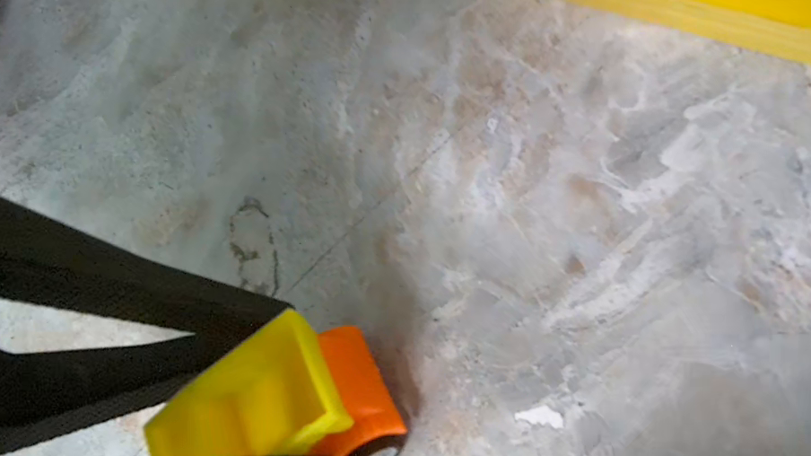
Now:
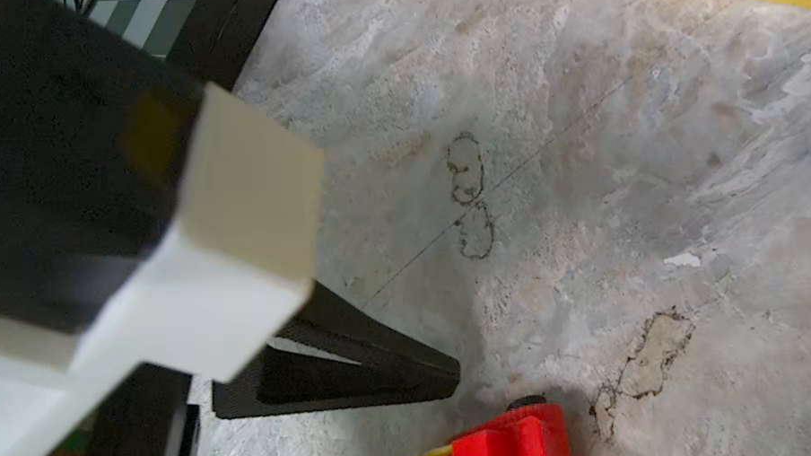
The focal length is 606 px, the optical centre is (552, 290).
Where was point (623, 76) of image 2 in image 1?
[449, 126]
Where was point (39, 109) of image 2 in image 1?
moved
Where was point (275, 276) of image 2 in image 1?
moved
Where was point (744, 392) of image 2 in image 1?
out of view
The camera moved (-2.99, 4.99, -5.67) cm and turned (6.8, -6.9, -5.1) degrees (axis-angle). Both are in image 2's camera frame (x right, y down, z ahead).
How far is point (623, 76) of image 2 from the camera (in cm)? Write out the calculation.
Match in image 1: (449, 126)
Lens distortion: small, but non-square pixels can throw off triangulation
Estimated depth ~ 21.5 cm
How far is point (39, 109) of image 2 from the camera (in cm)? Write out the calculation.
Match in image 1: it moved, so can't triangulate
Estimated depth ~ 7.9 cm
